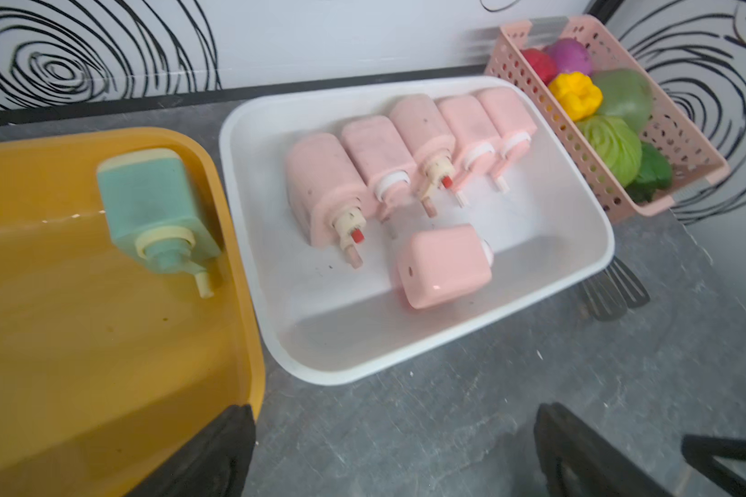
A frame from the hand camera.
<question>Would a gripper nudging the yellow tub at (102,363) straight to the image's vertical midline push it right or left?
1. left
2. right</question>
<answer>2</answer>
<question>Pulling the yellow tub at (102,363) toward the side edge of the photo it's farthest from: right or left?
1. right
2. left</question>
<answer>1</answer>
